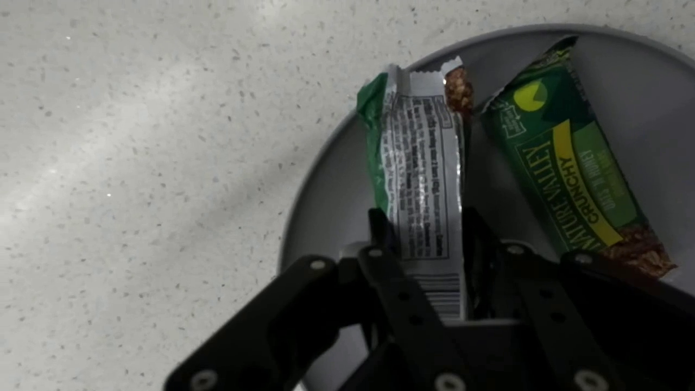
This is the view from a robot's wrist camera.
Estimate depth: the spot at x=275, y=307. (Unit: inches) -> 4.0 inches.
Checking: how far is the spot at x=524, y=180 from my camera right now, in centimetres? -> 18.7 centimetres.
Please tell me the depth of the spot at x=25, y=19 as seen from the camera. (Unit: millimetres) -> 186 millimetres.
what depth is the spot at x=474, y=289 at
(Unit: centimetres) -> 14.8 centimetres.
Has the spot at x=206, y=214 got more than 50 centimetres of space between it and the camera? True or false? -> False.
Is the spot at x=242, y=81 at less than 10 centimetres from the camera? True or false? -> False.
